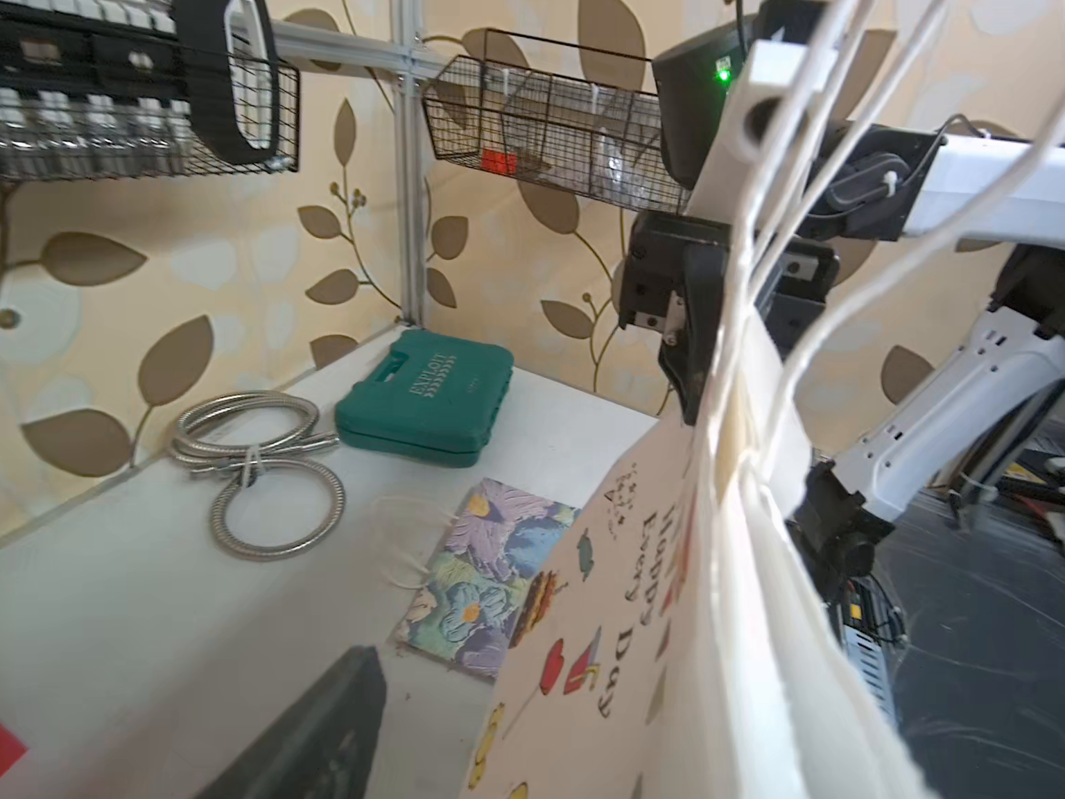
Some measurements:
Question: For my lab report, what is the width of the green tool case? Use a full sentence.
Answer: Width-wise, the green tool case comes in at 18.9 cm.

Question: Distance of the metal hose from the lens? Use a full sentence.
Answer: In this image, the depth of the metal hose is roughly 53.1 cm.

